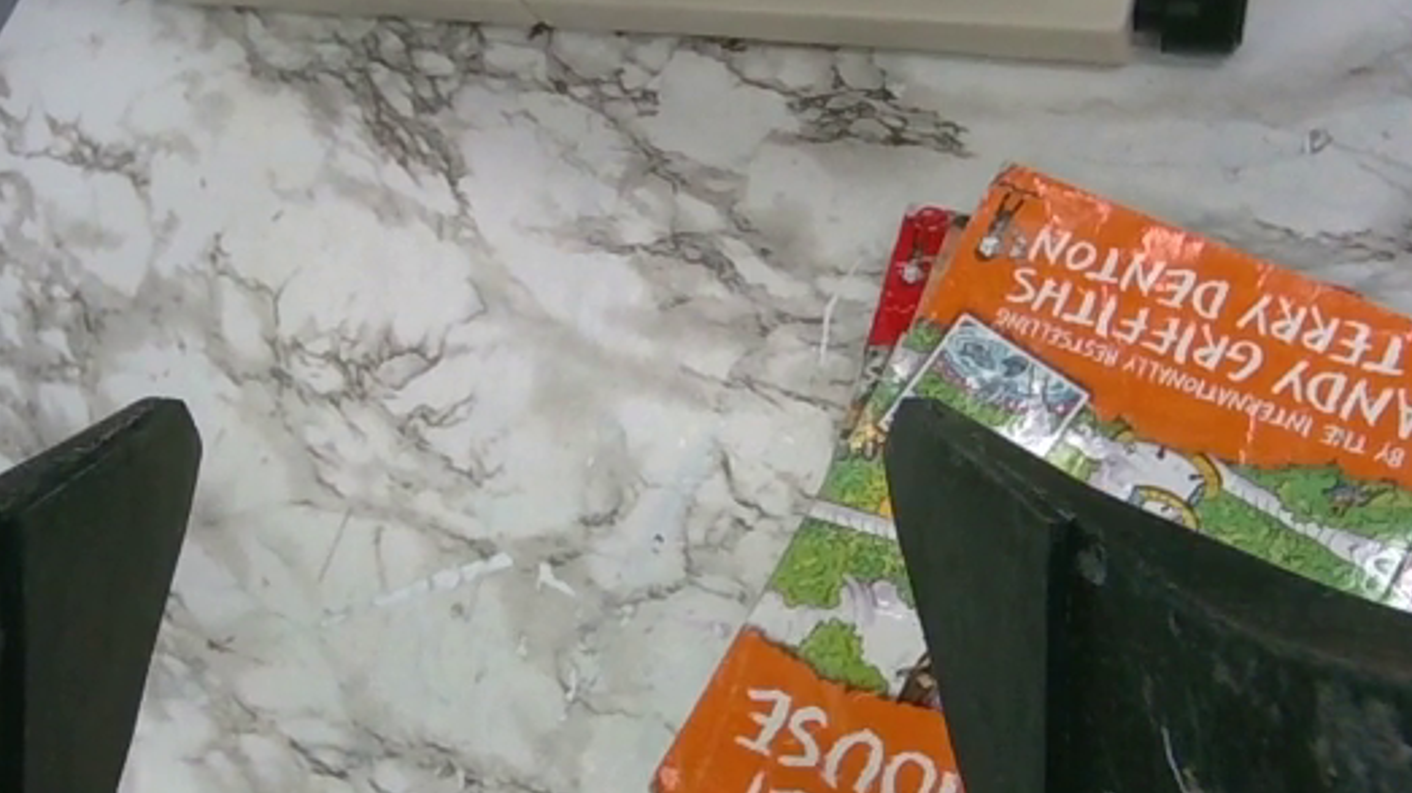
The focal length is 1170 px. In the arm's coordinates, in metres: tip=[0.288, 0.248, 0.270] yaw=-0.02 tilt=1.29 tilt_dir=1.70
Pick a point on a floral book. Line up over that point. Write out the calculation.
Floral book: at (1248, 403)
Spot straight below the gripper: (928, 611)
Offset right in the picture ≈ 0.094 m
Offset up in the picture ≈ 0.037 m
Picture right, in the arm's axes = (cos(yaw), sin(yaw)) = (cos(-0.02), sin(-0.02)) = (1.000, -0.020)
Picture up, in the arm's axes = (-sin(yaw), cos(yaw)) = (0.020, 1.000)
Move = offset right × picture right + offset up × picture up = 0.094 × (1.000, -0.020) + 0.037 × (0.020, 1.000) = (0.095, 0.035) m
Goal = tip + move = (0.288, 0.248) + (0.095, 0.035) = (0.383, 0.283) m
Distance to move = √(0.095² + 0.035²) = 0.101 m
Lined up to begin with (within 0.02 m)? 0.101 ≥ 0.02, so no
